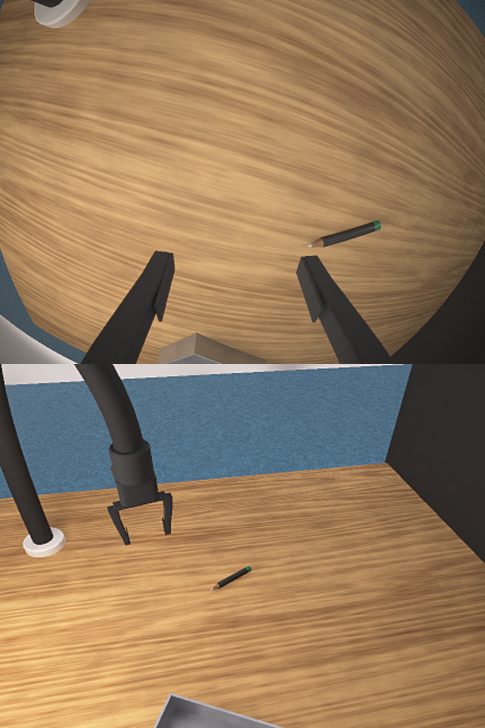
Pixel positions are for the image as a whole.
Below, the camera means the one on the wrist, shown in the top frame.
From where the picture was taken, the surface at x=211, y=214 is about 24.2 cm away.
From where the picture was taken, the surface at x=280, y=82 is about 19.8 cm away.
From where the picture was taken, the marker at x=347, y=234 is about 25.2 cm away.
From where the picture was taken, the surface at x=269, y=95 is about 20.2 cm away.
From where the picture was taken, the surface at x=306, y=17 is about 17.5 cm away.
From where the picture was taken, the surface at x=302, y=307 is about 31.2 cm away.
